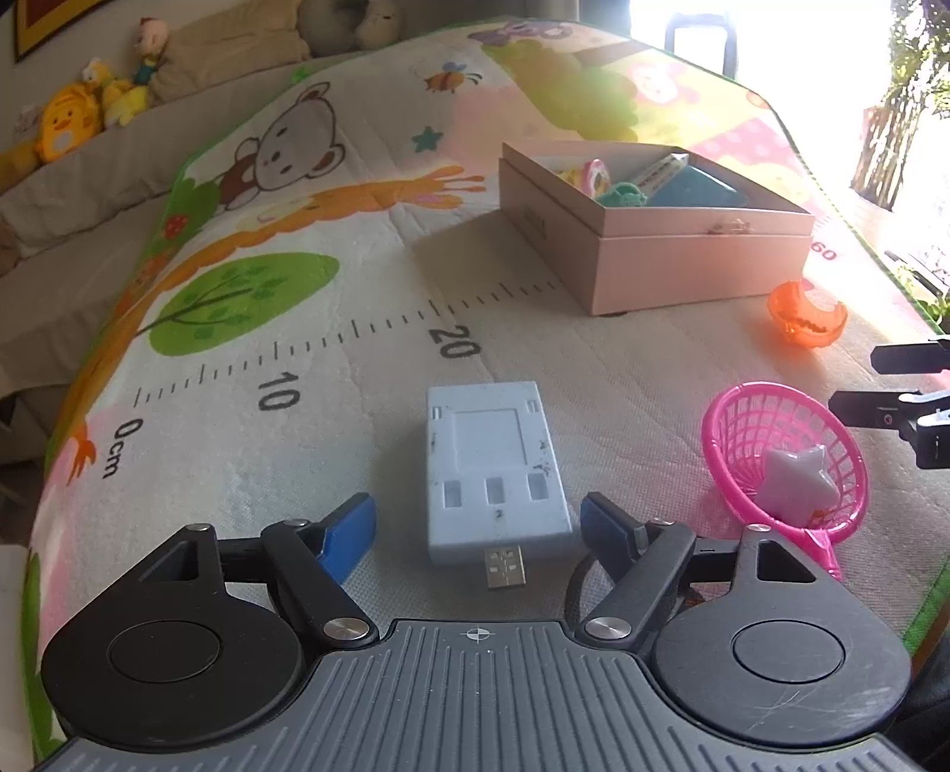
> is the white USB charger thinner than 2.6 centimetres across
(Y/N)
N.
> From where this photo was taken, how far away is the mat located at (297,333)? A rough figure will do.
26 centimetres.
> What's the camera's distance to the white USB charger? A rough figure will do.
15 centimetres.
